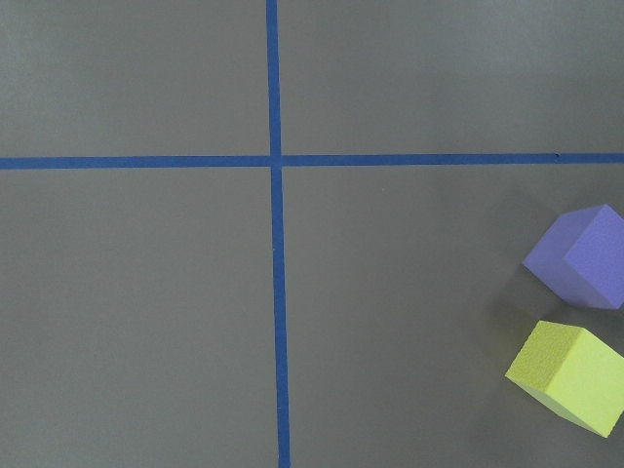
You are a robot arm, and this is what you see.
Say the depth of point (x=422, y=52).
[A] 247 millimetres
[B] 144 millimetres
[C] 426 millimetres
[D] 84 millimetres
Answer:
[C]
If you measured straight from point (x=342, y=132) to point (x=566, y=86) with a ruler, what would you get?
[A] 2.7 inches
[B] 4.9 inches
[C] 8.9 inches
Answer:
[C]
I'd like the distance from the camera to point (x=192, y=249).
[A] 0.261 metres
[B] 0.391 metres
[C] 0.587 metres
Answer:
[B]
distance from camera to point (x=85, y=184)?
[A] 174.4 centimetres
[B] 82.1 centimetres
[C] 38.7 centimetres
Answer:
[C]
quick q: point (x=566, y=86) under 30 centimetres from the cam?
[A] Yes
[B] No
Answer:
[B]
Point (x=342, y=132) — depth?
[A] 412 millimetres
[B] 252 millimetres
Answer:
[A]
